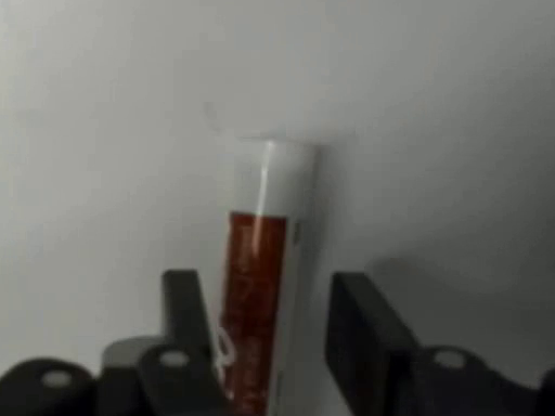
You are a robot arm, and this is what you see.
From the camera, how far is the surface at (394, 296)?
A: 11.1 centimeters
B: 20.4 centimeters
Answer: B
Please verify whether the lens is less than 31 centimeters from the marker at (263, 264).
A: No
B: Yes
Answer: B
Which sits in front relative to the camera, the surface at (203, 323) or the surface at (459, 180)?
A: the surface at (459, 180)
B: the surface at (203, 323)
Answer: B
What is the depth value of the surface at (236, 220)?
A: 34.0 centimeters
B: 18.0 centimeters
C: 64.2 centimeters
Answer: B
Relative to the camera, is the surface at (394, 350) nearer than the surface at (543, 88)?
A: No
B: Yes
Answer: B
Please tell me the depth of the surface at (310, 386) as seen from the camera.
A: 2.2 centimeters
B: 9.7 centimeters
C: 20.4 centimeters
D: 4.6 centimeters
Answer: C
